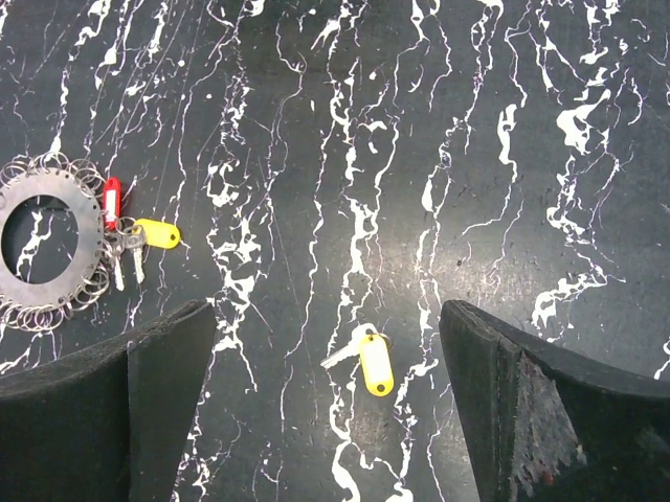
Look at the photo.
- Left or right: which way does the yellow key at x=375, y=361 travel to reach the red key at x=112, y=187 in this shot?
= left
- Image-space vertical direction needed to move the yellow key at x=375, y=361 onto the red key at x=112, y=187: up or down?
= up
